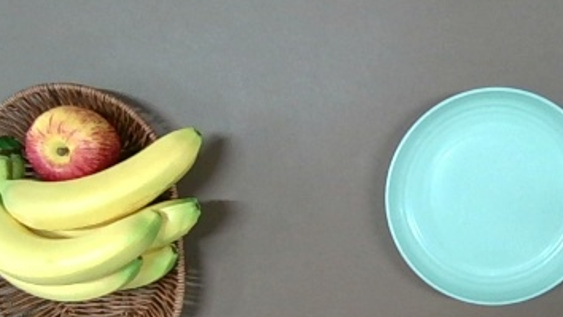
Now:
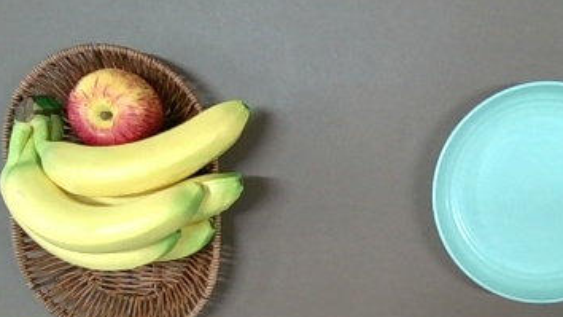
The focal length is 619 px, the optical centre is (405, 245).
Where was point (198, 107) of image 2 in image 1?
[152, 137]
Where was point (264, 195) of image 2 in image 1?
[225, 217]
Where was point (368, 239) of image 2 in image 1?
[329, 254]
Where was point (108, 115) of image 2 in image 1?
[65, 151]
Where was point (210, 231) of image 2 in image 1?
[173, 256]
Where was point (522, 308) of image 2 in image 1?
[485, 311]
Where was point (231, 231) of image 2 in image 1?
[195, 255]
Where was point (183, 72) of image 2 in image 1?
[138, 104]
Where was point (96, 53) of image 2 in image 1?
[51, 92]
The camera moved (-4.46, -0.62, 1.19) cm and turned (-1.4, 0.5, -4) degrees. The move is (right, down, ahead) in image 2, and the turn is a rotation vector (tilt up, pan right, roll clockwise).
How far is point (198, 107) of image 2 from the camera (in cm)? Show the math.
Same point in image 1: (152, 137)
Lens distortion: small
Without the rotation = (152, 137) rotated by (1.4, -0.5, 4) degrees = (153, 103)
Disparity in x = 153 - 198 = -45 px
Pixels from centre = 153 - 405 = -252 px
Depth = (focal length * move right - pixels from centre * move ahead) / disparity = (619 * (-4.46) - (-252) * 1.19) / (-45) = (-2760.74 - (-299.88)) / (-45) = -2460.86 / (-45) = 54.7 cm
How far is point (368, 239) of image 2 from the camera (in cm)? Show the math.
Same point in image 1: (329, 254)
Lens distortion: small
Without the rotation = (329, 254) rotated by (1.4, -0.5, 4) degrees = (324, 233)
Disparity in x = 324 - 368 = -44 px
Pixels from centre = 324 - 405 = -81 px
Depth = (focal length * move right - pixels from centre * move ahead) / disparity = (619 * (-4.46) - (-81) * 1.19) / (-44) = (-2760.74 - (-96.39)) / (-44) = -2664.35 / (-44) = 60.6 cm
